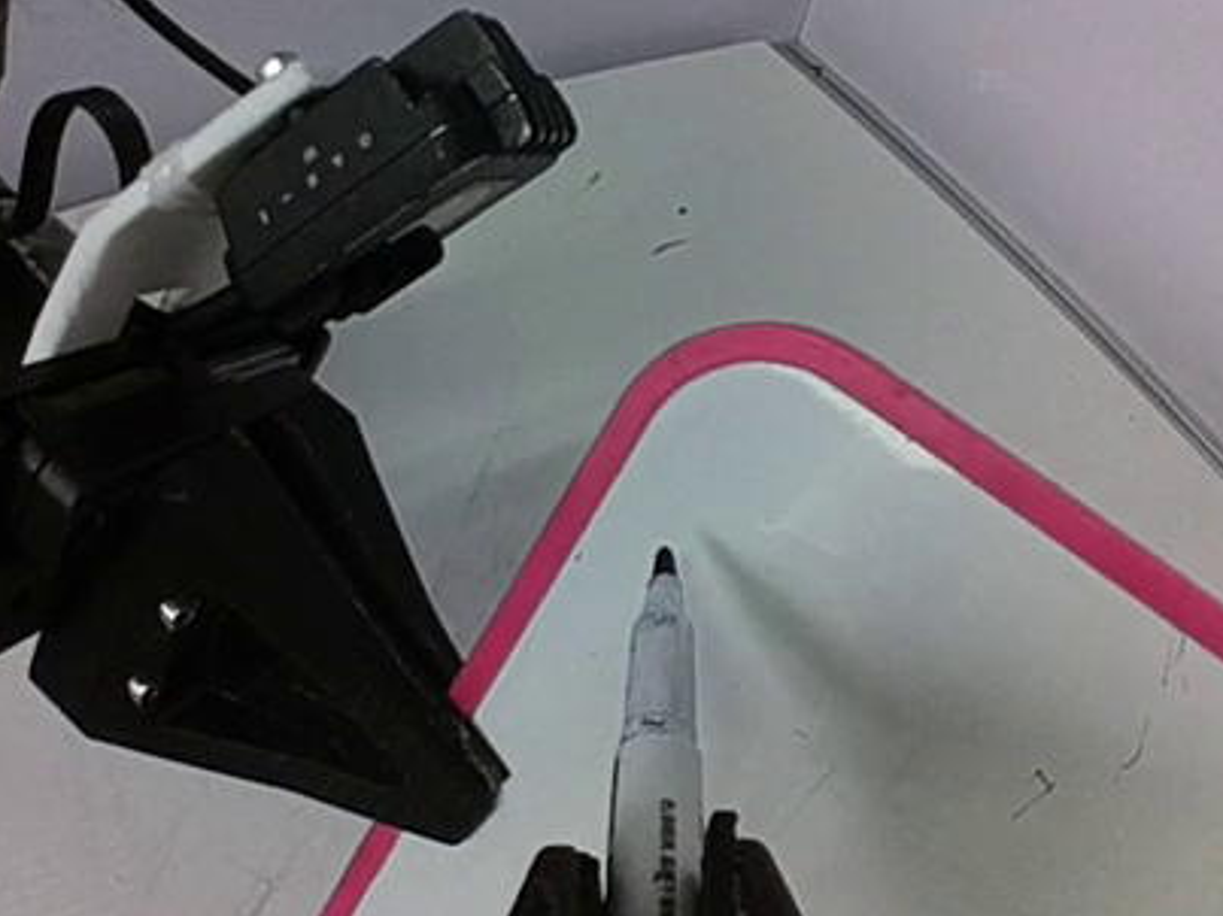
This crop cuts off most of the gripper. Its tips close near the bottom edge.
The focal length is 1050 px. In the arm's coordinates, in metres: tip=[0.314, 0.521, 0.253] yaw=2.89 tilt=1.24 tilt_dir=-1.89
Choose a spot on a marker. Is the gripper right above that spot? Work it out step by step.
Marker: at (657, 726)
Going straight down, the gripper lands at: (668, 883)
Error right in the image ~ 0.000 m
Error up in the image ~ 0.019 m
Image right, in the arm's axes = (cos(yaw), sin(yaw)) = (cos(2.89), sin(2.89)) = (-0.969, 0.249)
Image up, in the arm's axes = (-sin(yaw), cos(yaw)) = (-0.249, -0.969)
Move = error right * image right + error up * image up = 0.000 * (-0.969, 0.249) + 0.019 * (-0.249, -0.969) = (-0.005, -0.018) m
Goal = tip + move = (0.314, 0.521) + (-0.005, -0.018) = (0.309, 0.503) m
Length of the move = sqrt((-0.005)**2 + (-0.018)**2) = 0.019 m
Lined up (within 0.02 m)? 0.019 < 0.02, so yes
